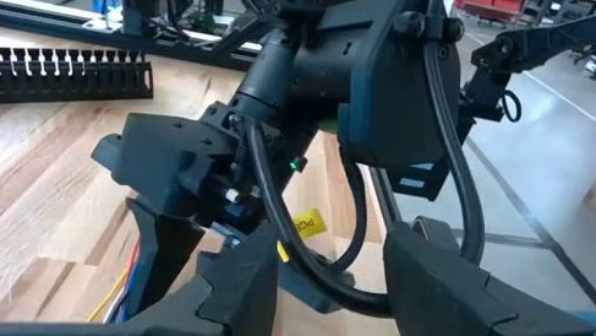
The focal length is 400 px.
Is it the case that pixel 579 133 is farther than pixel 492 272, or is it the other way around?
pixel 579 133

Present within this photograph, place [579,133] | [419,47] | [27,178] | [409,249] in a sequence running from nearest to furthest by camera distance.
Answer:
[409,249] → [419,47] → [27,178] → [579,133]

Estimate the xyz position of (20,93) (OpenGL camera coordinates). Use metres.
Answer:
(-0.311, 0.083, -0.435)

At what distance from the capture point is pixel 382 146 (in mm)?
168

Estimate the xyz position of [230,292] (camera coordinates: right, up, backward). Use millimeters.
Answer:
(-11, -21, -66)

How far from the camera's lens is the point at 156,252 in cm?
23.3

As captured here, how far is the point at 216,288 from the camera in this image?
0.222ft

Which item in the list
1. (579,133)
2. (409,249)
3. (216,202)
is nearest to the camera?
(409,249)

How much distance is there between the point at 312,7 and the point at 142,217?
5.95 inches

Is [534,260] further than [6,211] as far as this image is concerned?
Yes

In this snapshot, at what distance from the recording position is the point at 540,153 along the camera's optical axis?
9.471 feet

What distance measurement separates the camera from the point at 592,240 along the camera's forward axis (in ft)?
6.684

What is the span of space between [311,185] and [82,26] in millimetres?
488

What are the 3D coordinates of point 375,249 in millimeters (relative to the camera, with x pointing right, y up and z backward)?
(68, -72, -352)

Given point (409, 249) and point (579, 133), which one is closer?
point (409, 249)

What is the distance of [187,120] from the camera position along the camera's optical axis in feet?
0.713

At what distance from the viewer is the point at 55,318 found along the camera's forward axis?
0.237 m

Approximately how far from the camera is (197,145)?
188 mm

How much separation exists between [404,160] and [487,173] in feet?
8.320

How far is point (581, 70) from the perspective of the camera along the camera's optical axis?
5.045m

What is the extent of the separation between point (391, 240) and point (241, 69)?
23.73 inches

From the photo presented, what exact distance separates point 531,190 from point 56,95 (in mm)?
2555

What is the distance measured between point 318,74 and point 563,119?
4.256m
